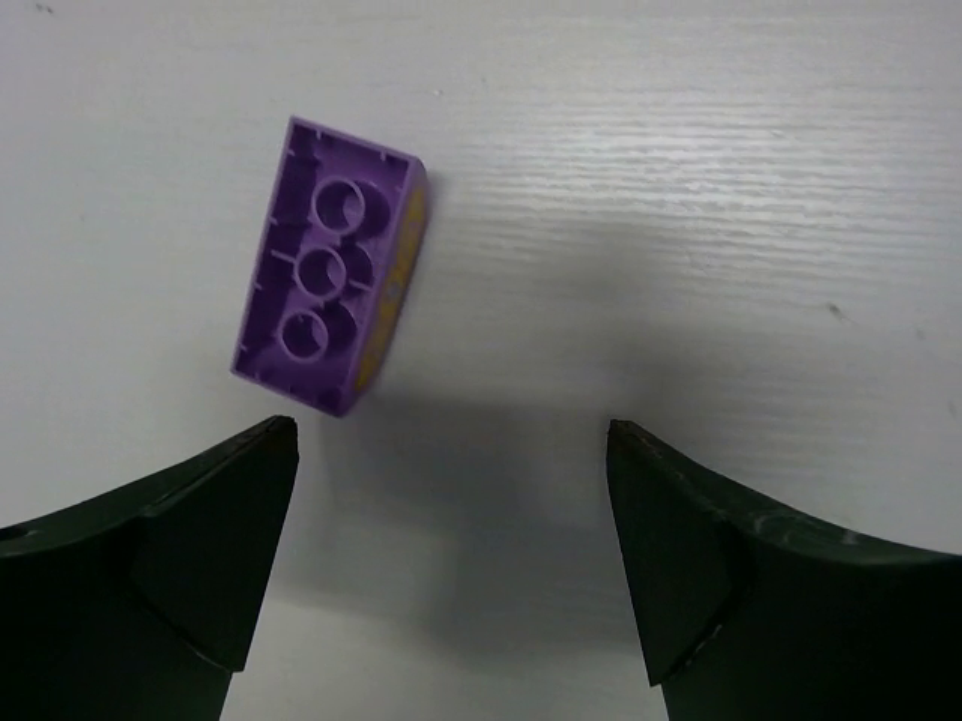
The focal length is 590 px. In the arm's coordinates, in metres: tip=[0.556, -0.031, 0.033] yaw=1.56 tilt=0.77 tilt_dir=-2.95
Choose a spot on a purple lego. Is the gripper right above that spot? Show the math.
Purple lego: at (346, 224)
Spot straight below the gripper: (459, 421)
Error right in the picture ≈ -0.024 m
Error up in the picture ≈ 0.051 m
Picture right, in the arm's axes = (cos(yaw), sin(yaw)) = (cos(1.56), sin(1.56)) = (0.011, 1.000)
Picture up, in the arm's axes = (-sin(yaw), cos(yaw)) = (-1.000, 0.011)
Move = error right × picture right + error up × picture up = -0.024 × (0.011, 1.000) + 0.051 × (-1.000, 0.011) = (-0.051, -0.023) m
Goal = tip + move = (0.556, -0.031) + (-0.051, -0.023) = (0.505, -0.054) m
Length of the move = √((-0.051)² + (-0.023)²) = 0.056 m
Lined up (within 0.02 m)? 0.056 ≥ 0.02, so no
